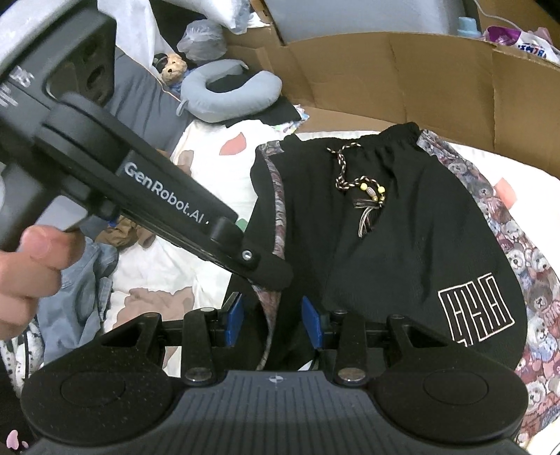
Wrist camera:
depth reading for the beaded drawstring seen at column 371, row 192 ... 398 mm
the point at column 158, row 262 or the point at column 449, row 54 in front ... The point at column 449, row 54
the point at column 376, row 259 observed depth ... 333 mm
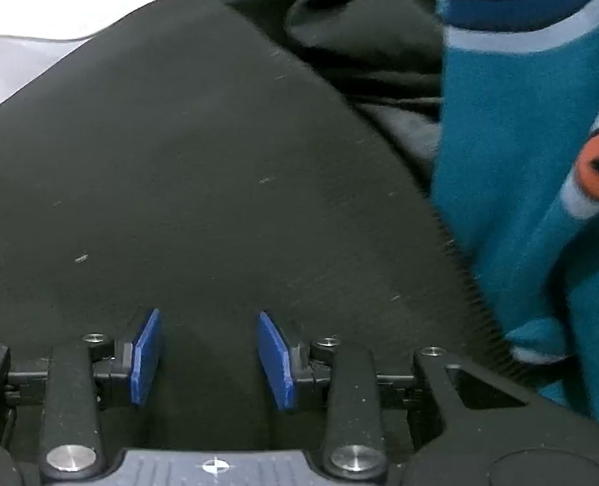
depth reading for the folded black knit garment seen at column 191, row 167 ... 213 mm
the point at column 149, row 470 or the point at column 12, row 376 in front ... The point at column 149, row 470
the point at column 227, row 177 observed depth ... 210 mm
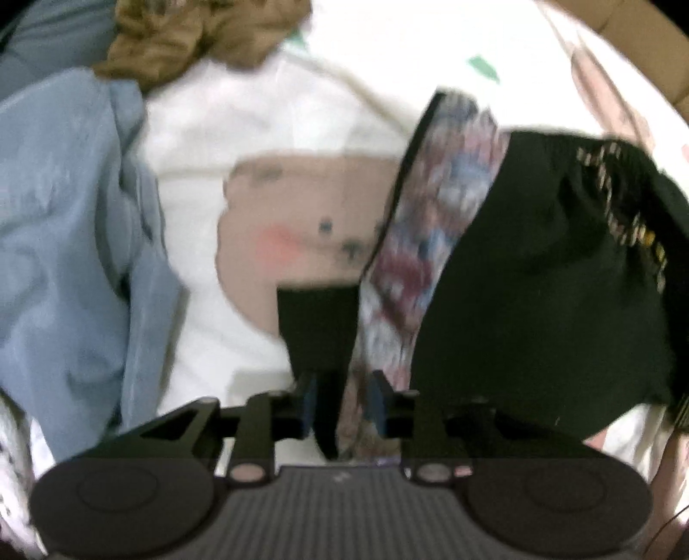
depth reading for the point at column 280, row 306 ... 253 mm
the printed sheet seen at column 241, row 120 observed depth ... 258 mm
